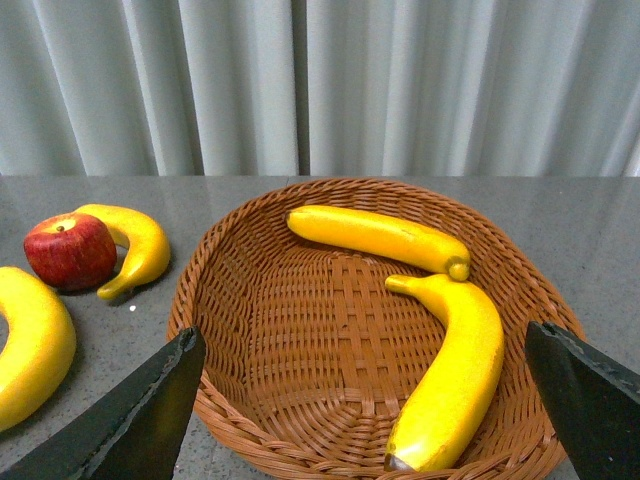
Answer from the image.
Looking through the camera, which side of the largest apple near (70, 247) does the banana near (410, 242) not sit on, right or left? left
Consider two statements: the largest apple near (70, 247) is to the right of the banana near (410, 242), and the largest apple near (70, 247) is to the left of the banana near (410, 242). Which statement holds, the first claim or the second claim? the second claim
